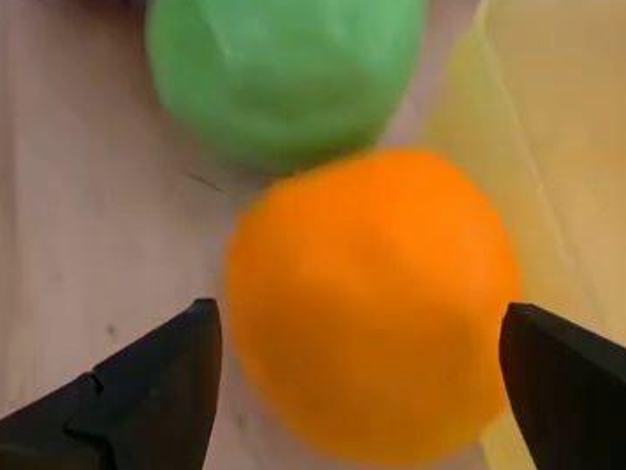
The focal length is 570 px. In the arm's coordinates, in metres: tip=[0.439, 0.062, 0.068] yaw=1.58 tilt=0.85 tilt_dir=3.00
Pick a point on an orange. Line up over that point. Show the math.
Orange: pixel (373, 303)
Where the gripper would land: (359, 322)
Gap right in the image ≈ 0.002 m
Gap up in the image ≈ 0.003 m
Image right, in the arm's axes = (cos(yaw), sin(yaw)) = (cos(1.58), sin(1.58)) = (-0.009, 1.000)
Image up, in the arm's axes = (-sin(yaw), cos(yaw)) = (-1.000, -0.009)
Move = gap right × image right + gap up × image up = 0.002 × (-0.009, 1.000) + 0.003 × (-1.000, -0.009) = (-0.003, 0.002) m
Goal = tip + move = (0.439, 0.062) + (-0.003, 0.002) = (0.436, 0.064) m
Length of the move = √((-0.003)² + 0.002²) = 0.004 m
Already lined up (within 0.02 m)? 0.004 < 0.02, so yes
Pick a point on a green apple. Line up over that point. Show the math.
Green apple: pixel (287, 22)
Where the gripper would land: (359, 322)
Gap right in the image ≈ -0.017 m
Gap up in the image ≈ 0.066 m
Image right, in the arm's axes = (cos(yaw), sin(yaw)) = (cos(1.58), sin(1.58)) = (-0.009, 1.000)
Image up, in the arm's axes = (-sin(yaw), cos(yaw)) = (-1.000, -0.009)
Move = gap right × image right + gap up × image up = -0.017 × (-0.009, 1.000) + 0.066 × (-1.000, -0.009) = (-0.066, -0.018) m
Goal = tip + move = (0.439, 0.062) + (-0.066, -0.018) = (0.373, 0.044) m
Length of the move = √((-0.066)² + (-0.018)²) = 0.068 m
Already lined up (within 0.02 m)? 0.068 ≥ 0.02, so no
